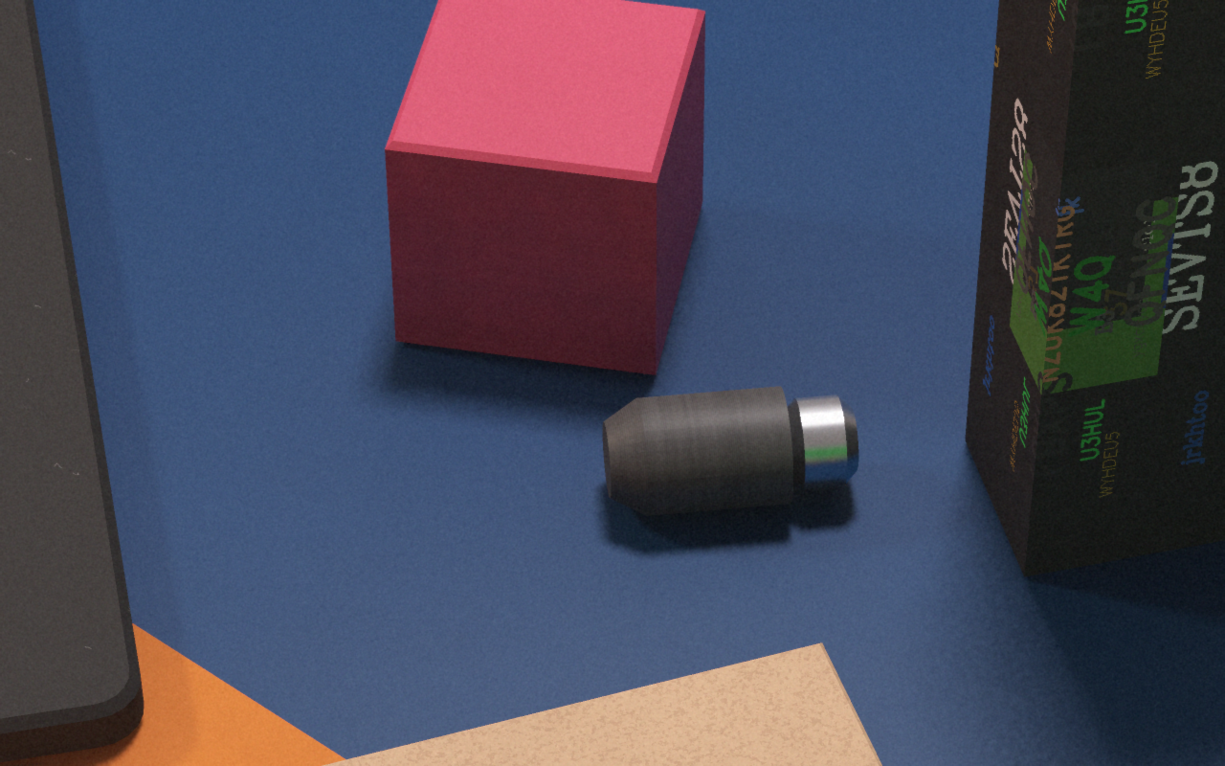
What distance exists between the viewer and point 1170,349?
77.6 cm

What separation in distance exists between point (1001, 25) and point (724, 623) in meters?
0.132

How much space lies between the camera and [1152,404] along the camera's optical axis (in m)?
0.786

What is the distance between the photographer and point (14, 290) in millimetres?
856

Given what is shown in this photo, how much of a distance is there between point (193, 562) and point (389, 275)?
9.2 centimetres

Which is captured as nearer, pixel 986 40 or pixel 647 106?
pixel 647 106

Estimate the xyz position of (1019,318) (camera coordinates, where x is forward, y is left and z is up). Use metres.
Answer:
(0.782, -0.078, 0.012)

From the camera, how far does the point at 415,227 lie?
0.837 meters

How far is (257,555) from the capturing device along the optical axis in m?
0.818

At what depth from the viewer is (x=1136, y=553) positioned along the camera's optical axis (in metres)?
0.815

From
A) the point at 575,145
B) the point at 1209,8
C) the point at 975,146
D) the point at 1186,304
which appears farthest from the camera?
the point at 975,146

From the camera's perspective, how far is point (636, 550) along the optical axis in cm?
81.8

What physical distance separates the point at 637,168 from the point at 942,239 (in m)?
0.096

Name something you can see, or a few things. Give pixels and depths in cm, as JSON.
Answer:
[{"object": "plug", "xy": [726, 449], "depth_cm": 81.0}]

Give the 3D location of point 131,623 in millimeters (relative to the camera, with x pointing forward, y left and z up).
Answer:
(790, 93, -46)

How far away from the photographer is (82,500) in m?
0.812

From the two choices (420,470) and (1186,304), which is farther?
(420,470)

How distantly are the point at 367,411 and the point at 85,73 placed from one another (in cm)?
13.0
